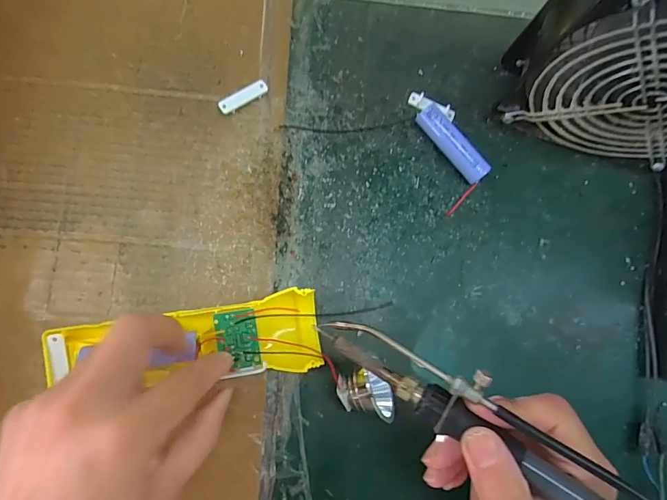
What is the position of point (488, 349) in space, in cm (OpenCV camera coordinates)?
(10.8, 7.0, 31.0)

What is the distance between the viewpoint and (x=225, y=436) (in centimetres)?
27.3

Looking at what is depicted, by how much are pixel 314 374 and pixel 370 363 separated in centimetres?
6.8

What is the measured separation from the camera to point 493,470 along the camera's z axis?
0.648 ft

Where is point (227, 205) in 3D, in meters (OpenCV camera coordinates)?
(-0.072, -0.030, 0.295)

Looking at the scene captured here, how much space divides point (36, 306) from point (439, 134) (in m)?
0.290

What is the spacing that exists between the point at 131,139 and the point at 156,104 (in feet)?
0.099

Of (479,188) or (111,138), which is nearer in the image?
(111,138)

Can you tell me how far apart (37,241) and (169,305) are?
0.093 m

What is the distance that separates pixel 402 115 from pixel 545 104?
0.094m

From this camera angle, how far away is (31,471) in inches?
6.65

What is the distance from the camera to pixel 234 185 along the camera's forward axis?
0.976 feet

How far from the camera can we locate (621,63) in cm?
23.9

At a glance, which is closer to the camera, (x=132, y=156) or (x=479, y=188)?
(x=132, y=156)

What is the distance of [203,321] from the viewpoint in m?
0.263

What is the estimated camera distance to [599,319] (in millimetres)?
320

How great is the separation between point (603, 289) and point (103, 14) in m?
0.406

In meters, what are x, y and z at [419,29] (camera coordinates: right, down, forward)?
(0.065, -0.168, 0.333)

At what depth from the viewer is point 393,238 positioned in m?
0.315

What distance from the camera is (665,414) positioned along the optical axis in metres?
0.307
